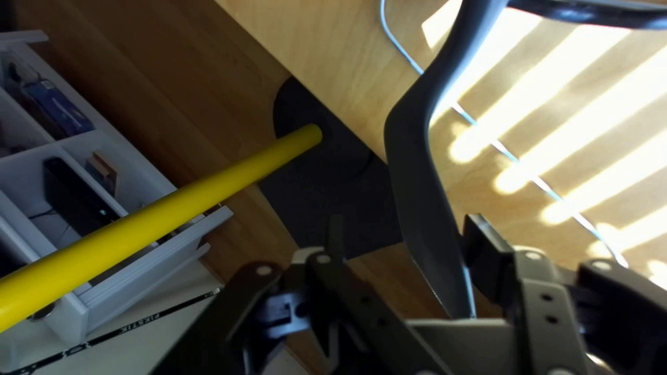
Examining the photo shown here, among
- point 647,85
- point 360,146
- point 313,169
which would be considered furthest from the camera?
point 313,169

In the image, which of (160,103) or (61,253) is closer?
(61,253)

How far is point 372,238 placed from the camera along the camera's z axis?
127.1 centimetres

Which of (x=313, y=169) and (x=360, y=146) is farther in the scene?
(x=313, y=169)

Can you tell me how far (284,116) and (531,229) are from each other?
3.365ft

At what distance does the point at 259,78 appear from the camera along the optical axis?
3.978 ft

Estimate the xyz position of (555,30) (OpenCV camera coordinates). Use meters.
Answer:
(0.094, -0.069, 0.165)

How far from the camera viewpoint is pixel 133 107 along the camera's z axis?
5.216 feet

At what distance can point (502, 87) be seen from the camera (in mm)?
184

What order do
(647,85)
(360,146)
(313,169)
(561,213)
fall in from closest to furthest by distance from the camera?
(647,85) < (561,213) < (360,146) < (313,169)

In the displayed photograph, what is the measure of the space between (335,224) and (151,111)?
5.291ft

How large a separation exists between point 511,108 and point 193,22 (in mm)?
1307

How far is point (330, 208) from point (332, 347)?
1.20 metres

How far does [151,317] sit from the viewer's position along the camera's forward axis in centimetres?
132.0

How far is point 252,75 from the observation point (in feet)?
4.00

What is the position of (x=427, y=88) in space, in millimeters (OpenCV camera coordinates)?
(39, -44, 165)

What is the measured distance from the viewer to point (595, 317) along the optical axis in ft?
0.38

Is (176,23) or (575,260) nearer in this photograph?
(575,260)

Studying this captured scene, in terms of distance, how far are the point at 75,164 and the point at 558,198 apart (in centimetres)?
159.4

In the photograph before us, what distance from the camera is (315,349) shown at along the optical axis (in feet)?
5.63

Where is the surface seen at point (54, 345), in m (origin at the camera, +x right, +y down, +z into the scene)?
(-0.919, 0.508, 1.250)

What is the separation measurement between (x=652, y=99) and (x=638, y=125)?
0.01 m

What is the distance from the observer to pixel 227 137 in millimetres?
1395
